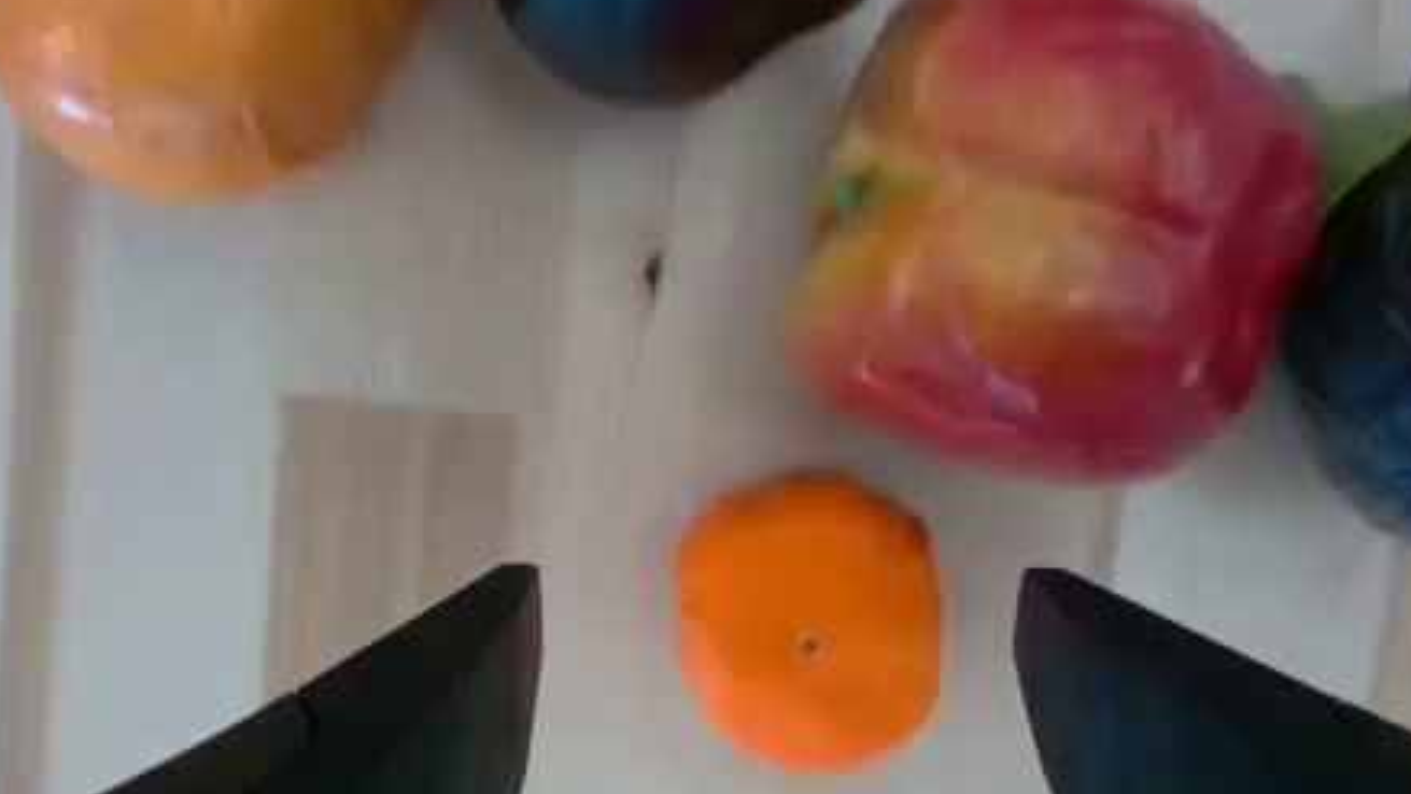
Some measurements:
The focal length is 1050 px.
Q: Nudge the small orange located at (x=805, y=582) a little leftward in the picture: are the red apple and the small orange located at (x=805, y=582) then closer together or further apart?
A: further apart
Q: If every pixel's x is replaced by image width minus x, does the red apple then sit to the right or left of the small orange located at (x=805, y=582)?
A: left
